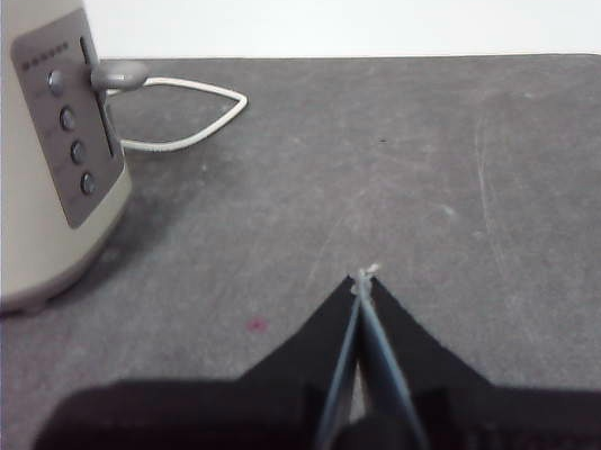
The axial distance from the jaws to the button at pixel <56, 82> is 16.1 cm.
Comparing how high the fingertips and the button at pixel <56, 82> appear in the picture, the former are lower.
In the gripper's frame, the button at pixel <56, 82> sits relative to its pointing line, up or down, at 2.6 cm up.
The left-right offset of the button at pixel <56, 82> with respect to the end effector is 16.7 cm left.
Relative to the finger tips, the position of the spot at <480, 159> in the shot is higher.
